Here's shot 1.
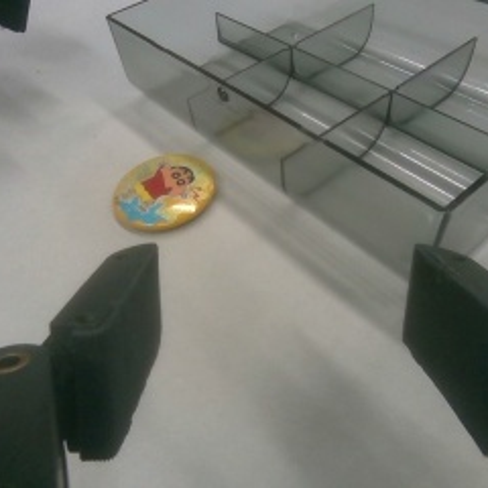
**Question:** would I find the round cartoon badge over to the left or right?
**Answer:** left

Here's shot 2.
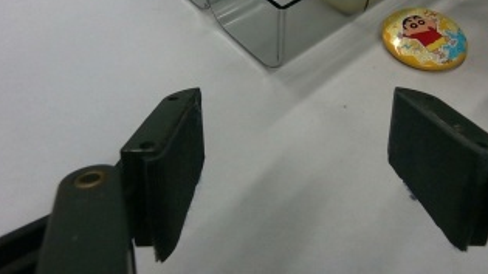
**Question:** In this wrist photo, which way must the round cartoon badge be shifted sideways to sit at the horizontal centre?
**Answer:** left

